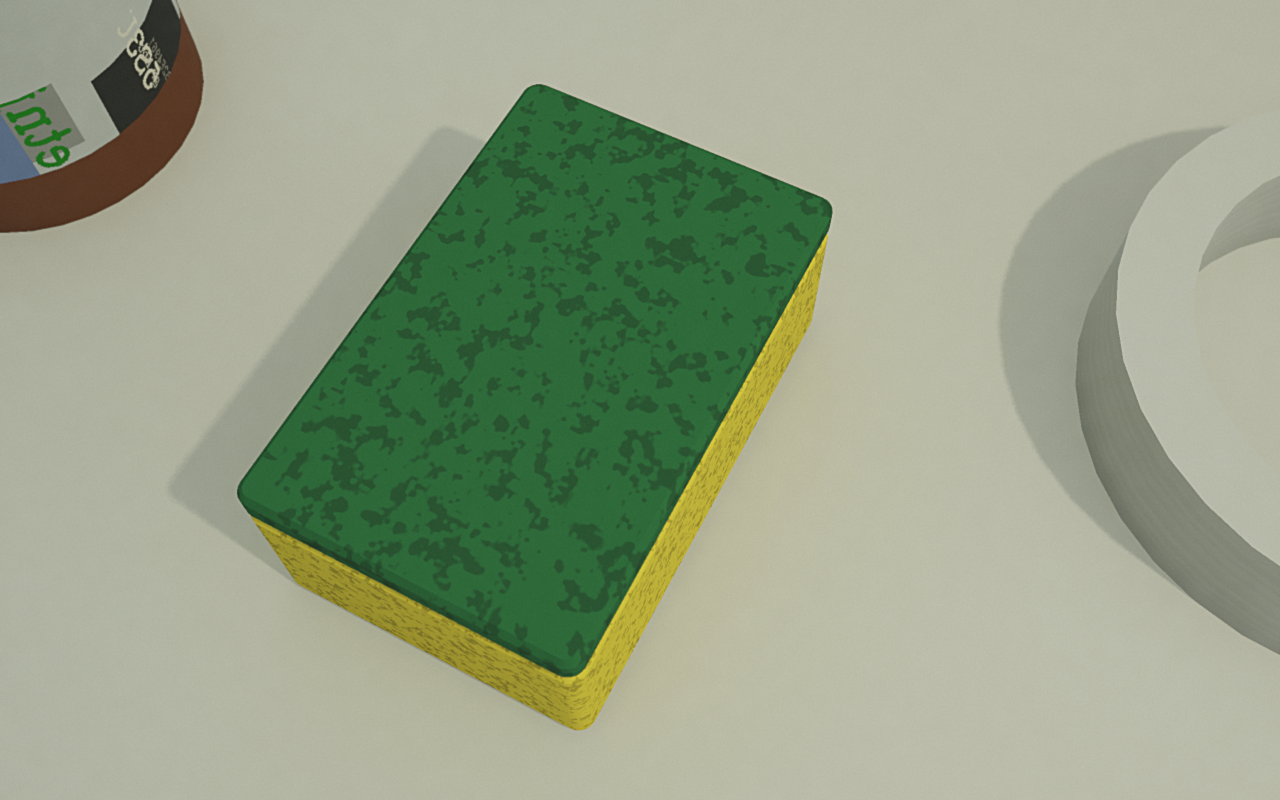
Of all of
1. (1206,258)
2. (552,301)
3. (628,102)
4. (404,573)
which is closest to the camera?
(404,573)

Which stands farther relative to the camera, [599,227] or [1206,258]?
[1206,258]

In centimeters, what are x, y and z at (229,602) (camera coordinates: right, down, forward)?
(-6.8, 3.3, 22.1)

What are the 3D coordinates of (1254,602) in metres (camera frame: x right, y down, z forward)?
(0.095, 0.031, 0.207)

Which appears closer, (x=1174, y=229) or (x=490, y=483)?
(x=490, y=483)

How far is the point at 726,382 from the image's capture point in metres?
0.198

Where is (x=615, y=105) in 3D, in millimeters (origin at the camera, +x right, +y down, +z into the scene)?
(-5, -59, 269)

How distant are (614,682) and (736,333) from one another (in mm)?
58

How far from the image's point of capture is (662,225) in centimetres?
21.2

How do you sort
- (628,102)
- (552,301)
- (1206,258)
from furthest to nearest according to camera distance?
(628,102)
(1206,258)
(552,301)

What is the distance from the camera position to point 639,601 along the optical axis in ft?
0.657

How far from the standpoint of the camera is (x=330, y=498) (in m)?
0.190

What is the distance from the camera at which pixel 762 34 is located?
278mm

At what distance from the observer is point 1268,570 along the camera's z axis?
0.653 ft

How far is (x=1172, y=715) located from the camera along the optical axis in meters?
0.210

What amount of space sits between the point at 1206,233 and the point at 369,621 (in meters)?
0.153

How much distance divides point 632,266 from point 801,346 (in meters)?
0.047

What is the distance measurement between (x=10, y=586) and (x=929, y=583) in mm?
153

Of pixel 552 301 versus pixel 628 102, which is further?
pixel 628 102

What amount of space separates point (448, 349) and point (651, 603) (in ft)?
0.168

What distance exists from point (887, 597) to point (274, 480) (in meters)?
0.100

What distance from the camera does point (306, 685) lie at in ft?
0.703

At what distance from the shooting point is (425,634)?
0.203 meters
